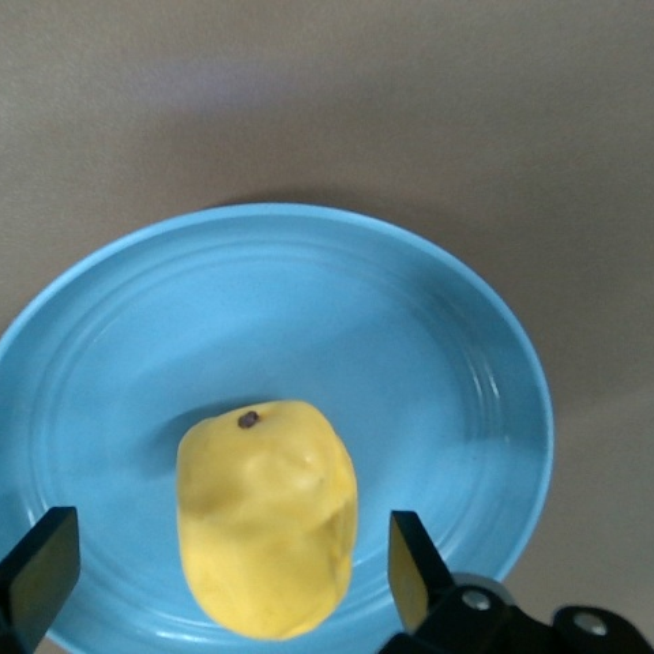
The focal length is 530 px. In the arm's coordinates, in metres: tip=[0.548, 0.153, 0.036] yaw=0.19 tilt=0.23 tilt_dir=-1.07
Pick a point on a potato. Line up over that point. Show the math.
Potato: pixel (267, 517)
Going straight down, the gripper lands at: (238, 521)
Gap right in the image ≈ 0.009 m
Gap up in the image ≈ 0.009 m
Image right, in the arm's axes = (cos(yaw), sin(yaw)) = (cos(0.19), sin(0.19)) = (0.982, 0.189)
Image up, in the arm's axes = (-sin(yaw), cos(yaw)) = (-0.189, 0.982)
Move = gap right · image right + gap up · image up = 0.009 · (0.982, 0.189) + 0.009 · (-0.189, 0.982) = (0.007, 0.011) m
Goal = tip + move = (0.548, 0.153) + (0.007, 0.011) = (0.555, 0.164) m
Length of the move = √(0.007² + 0.011²) = 0.013 m
Lined up before moving (within 0.02 m)? 0.013 < 0.02, so yes
